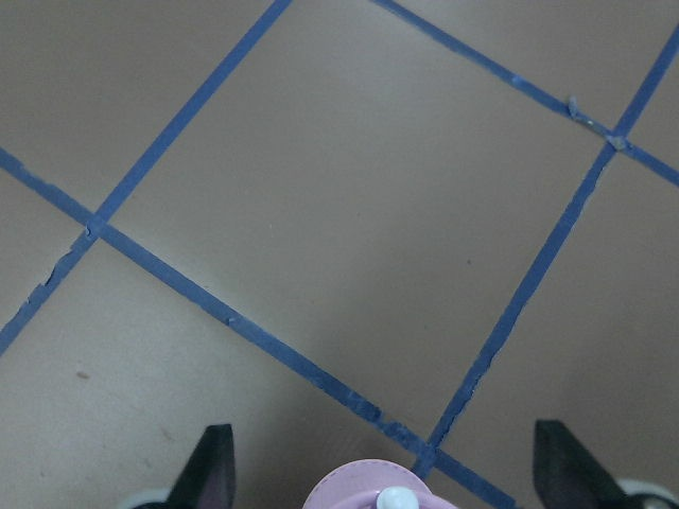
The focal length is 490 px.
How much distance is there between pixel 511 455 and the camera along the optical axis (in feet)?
0.93

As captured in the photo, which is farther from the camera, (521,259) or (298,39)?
(298,39)

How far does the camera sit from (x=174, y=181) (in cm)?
31.3

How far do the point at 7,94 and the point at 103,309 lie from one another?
16.1 cm

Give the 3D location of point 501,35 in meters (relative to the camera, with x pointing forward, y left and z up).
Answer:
(0.349, -0.113, 0.157)

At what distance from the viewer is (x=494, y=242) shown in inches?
12.32

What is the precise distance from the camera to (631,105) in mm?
340

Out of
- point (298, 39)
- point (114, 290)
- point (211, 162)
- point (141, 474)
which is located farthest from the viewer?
point (298, 39)

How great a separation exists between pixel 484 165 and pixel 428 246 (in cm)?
6.8

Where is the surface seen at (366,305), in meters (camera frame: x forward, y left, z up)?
(0.300, -0.015, -0.030)

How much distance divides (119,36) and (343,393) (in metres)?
0.28

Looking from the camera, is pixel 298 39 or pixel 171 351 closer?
pixel 171 351

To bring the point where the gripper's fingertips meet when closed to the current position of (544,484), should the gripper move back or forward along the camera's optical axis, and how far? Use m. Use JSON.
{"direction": "back", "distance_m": 0.023}

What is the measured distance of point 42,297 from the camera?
29.3 cm

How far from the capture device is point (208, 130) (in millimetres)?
323

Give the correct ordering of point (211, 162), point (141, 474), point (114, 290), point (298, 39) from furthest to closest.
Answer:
point (298, 39) > point (211, 162) > point (114, 290) > point (141, 474)

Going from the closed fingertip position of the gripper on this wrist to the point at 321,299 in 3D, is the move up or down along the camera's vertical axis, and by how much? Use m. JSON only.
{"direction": "up", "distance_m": 0.031}

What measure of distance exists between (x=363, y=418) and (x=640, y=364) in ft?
0.56

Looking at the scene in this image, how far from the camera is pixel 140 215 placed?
1.009 ft

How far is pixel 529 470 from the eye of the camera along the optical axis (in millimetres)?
282

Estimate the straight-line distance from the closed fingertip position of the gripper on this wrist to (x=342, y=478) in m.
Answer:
0.09

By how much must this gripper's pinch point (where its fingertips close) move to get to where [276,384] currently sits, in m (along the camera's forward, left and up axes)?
(0.127, 0.051, -0.017)

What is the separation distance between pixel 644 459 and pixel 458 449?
0.360 feet

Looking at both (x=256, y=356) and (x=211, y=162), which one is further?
(x=211, y=162)

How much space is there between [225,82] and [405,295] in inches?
7.33

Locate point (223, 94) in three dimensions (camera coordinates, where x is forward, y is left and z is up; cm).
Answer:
(32.9, 8.0, 10.8)

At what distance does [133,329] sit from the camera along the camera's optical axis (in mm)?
291
